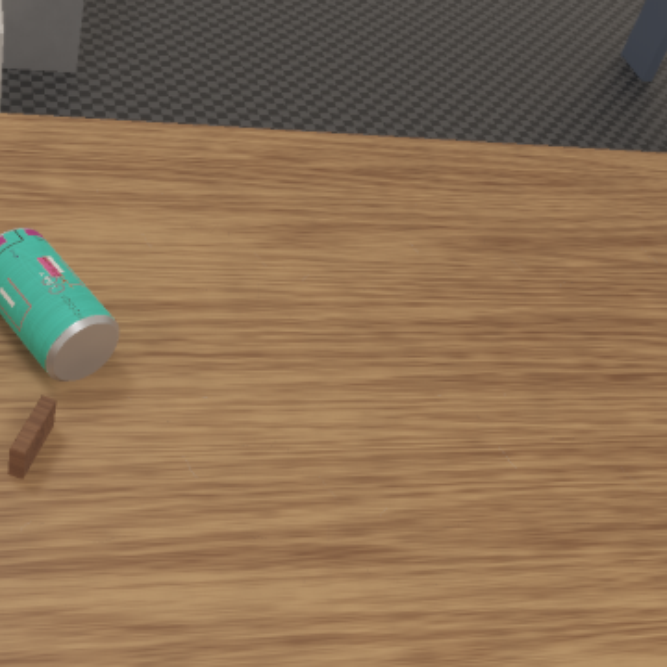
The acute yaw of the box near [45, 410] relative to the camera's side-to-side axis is 78 deg.
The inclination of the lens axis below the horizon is 41 deg.
